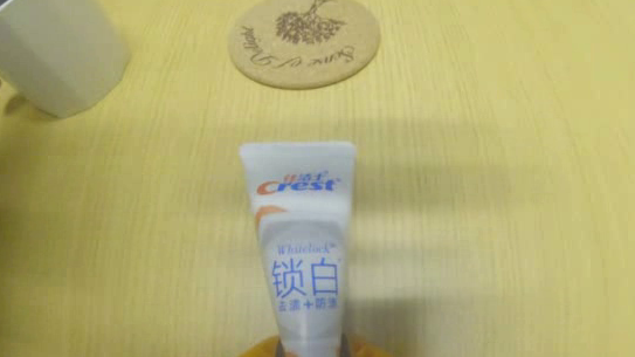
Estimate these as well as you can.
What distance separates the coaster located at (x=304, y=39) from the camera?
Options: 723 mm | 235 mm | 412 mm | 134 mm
235 mm

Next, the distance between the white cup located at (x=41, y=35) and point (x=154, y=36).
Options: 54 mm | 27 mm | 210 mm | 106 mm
106 mm

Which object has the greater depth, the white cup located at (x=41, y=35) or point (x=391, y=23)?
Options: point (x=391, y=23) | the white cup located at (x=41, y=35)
point (x=391, y=23)

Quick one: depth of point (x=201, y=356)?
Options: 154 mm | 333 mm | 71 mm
154 mm

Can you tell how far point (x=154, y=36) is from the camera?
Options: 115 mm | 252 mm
252 mm

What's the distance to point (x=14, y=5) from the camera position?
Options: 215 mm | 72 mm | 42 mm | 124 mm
124 mm

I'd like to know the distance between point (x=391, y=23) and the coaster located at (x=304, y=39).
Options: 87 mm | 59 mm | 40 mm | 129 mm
59 mm

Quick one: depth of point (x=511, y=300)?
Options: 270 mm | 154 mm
154 mm

